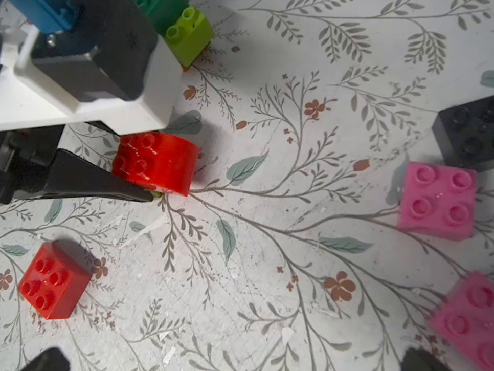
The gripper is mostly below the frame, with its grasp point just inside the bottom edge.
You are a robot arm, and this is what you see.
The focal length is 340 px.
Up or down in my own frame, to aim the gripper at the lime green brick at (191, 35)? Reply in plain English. For pointing at the lime green brick at (191, 35), the required vertical shift in the tool frame is up.
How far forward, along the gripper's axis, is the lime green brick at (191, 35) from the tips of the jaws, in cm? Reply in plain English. Measured along the approach axis, the fingertips are short of the lime green brick at (191, 35) by 18.6 centimeters.
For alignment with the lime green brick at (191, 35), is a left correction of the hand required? Yes
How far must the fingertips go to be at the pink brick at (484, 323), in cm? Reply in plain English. Measured at the fingertips, my distance to the pink brick at (484, 323) is 12.3 centimeters.
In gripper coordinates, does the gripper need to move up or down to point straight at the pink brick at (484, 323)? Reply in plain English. To aim directly at the pink brick at (484, 323), the end effector must shift, in its own frame, down.
